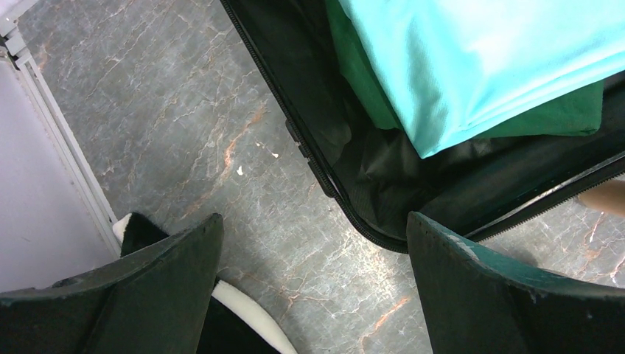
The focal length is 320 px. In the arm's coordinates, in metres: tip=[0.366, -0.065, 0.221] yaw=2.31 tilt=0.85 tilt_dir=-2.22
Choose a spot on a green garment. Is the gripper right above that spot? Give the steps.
Green garment: pixel (567, 116)
Going straight down, the gripper lands at: (340, 195)
Offset right in the image ~ 0.166 m
Offset up in the image ~ 0.059 m
Image right, in the arm's axes = (cos(yaw), sin(yaw)) = (cos(2.31), sin(2.31)) = (-0.674, 0.739)
Image up, in the arm's axes = (-sin(yaw), cos(yaw)) = (-0.739, -0.674)
Move = offset right * image right + offset up * image up = 0.166 * (-0.674, 0.739) + 0.059 * (-0.739, -0.674) = (-0.155, 0.083) m
Goal = tip + move = (0.366, -0.065) + (-0.155, 0.083) = (0.211, 0.018) m
Length of the move = sqrt((-0.155)**2 + 0.083**2) = 0.176 m
Lined up (within 0.02 m)? 0.176 >= 0.02, so no
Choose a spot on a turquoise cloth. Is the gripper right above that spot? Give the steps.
Turquoise cloth: pixel (474, 59)
Going straight down, the gripper lands at: (340, 195)
Offset right in the image ~ 0.103 m
Offset up in the image ~ 0.105 m
Image right, in the arm's axes = (cos(yaw), sin(yaw)) = (cos(2.31), sin(2.31)) = (-0.674, 0.739)
Image up, in the arm's axes = (-sin(yaw), cos(yaw)) = (-0.739, -0.674)
Move = offset right * image right + offset up * image up = 0.103 * (-0.674, 0.739) + 0.105 * (-0.739, -0.674) = (-0.147, 0.005) m
Goal = tip + move = (0.366, -0.065) + (-0.147, 0.005) = (0.219, -0.060) m
Length of the move = sqrt((-0.147)**2 + 0.005**2) = 0.147 m
Lined up (within 0.02 m)? 0.147 >= 0.02, so no
